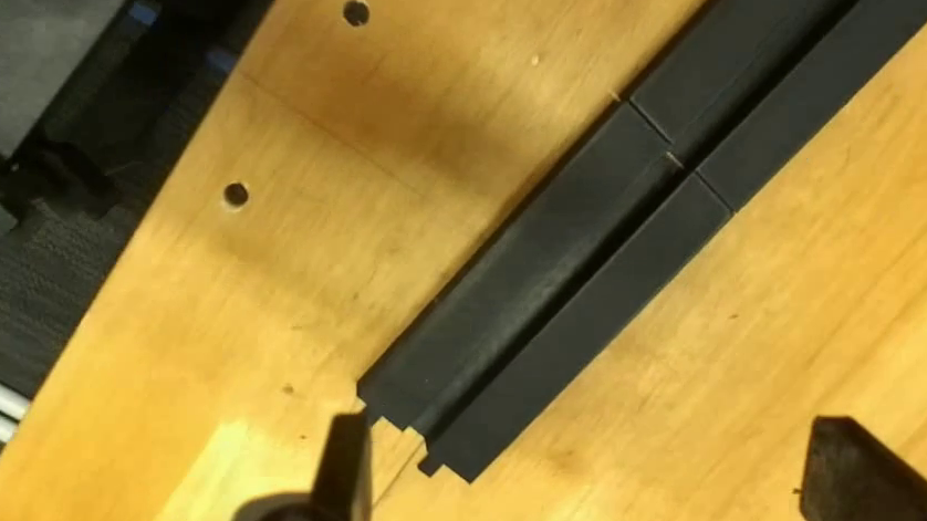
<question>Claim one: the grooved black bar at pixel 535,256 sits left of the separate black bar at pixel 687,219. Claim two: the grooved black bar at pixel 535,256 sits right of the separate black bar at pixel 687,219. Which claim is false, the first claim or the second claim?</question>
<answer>The second claim</answer>
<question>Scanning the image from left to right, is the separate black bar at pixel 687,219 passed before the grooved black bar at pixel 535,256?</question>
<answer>No</answer>
